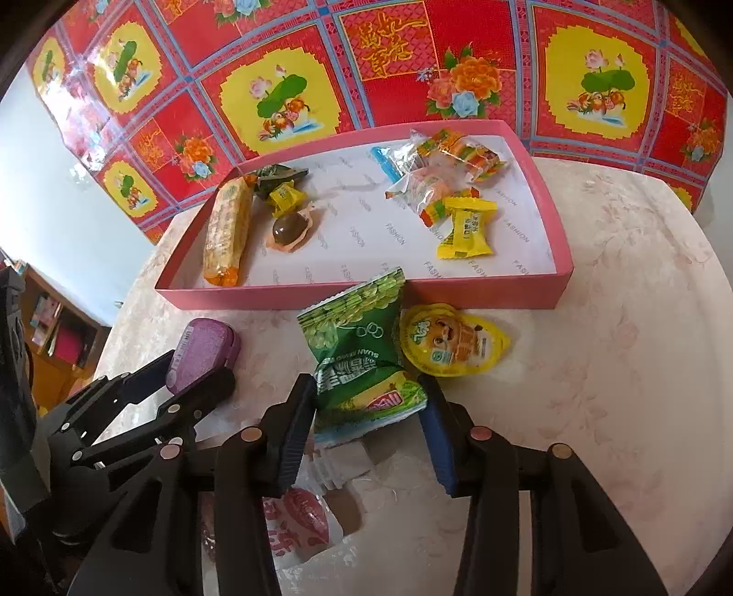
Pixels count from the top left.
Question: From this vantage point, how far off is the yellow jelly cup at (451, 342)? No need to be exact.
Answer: 117 mm.

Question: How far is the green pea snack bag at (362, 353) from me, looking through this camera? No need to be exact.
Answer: 112 mm.

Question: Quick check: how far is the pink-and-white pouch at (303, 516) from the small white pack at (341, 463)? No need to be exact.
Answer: 30 mm.

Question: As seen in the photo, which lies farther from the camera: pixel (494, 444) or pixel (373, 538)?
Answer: Pixel (373, 538).

